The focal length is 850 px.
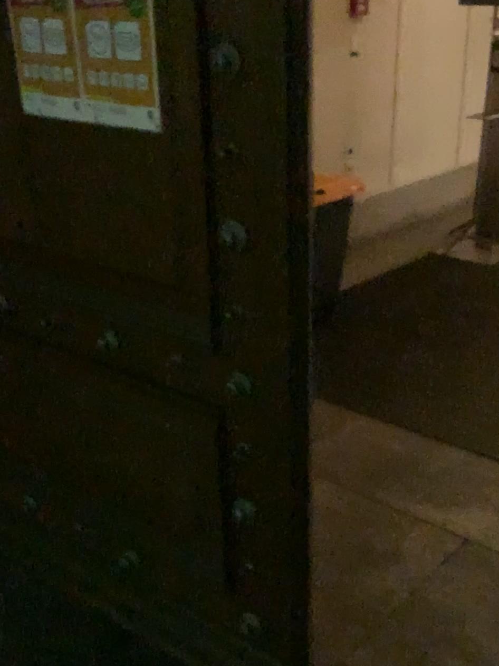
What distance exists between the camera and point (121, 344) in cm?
190

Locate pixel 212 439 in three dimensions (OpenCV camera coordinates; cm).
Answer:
(-8, 23, 180)

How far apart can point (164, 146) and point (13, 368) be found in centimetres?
90

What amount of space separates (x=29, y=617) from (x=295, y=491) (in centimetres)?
92

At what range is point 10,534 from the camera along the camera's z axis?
2.40 meters

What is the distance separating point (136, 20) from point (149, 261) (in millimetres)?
468

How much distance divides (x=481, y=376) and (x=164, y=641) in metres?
1.97

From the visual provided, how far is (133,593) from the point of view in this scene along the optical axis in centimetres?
213

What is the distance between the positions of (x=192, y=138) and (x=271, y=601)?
97 cm

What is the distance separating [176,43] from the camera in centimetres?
155

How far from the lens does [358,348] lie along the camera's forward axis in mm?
3808

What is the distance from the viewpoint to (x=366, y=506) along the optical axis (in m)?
2.61

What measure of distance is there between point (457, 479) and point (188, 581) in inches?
44.2

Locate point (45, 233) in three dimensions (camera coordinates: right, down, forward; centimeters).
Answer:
(-47, -23, 197)

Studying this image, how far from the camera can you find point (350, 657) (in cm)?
202

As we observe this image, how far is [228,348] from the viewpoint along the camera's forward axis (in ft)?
5.51

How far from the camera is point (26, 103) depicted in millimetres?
1842

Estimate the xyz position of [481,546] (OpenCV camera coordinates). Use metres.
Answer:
(0.67, 0.61, 2.41)
